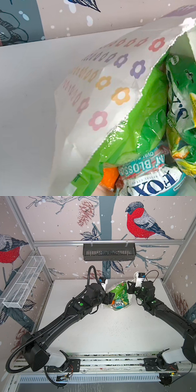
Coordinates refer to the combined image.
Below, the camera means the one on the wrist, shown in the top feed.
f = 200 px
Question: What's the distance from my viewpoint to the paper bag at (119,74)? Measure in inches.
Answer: 5.9

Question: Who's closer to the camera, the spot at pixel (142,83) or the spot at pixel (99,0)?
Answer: spot at pixel (142,83)

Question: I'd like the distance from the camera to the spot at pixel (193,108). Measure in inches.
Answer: 7.1

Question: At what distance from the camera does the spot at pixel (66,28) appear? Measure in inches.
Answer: 22.2

